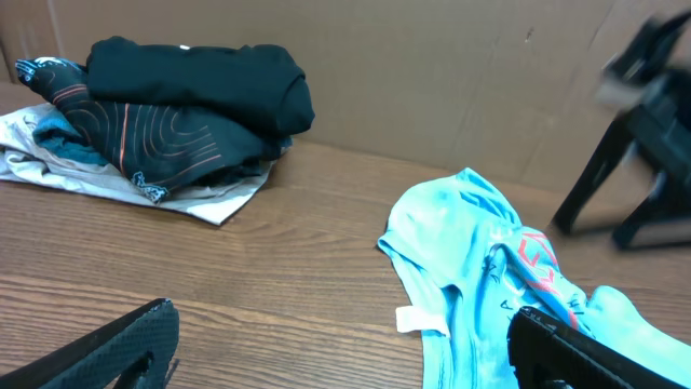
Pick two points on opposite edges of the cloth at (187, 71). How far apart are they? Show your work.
Physical span ~ 24.0 cm
Opposite edges: (91, 51), (309, 98)
Apparent span = sqrt((309 - 91)**2 + (98 - 51)**2) = 223 px
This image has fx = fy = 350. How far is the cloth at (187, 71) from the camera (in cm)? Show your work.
Distance = focal length * physical span / apparent span = 350 * 24.0 / 223 = 37.7 cm
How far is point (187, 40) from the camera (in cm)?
54.4
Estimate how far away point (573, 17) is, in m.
0.51
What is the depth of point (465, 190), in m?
0.54
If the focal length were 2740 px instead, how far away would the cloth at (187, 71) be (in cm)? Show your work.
Distance = focal length * physical span / apparent span = 2740 * 24.0 / 223 = 294.9 cm
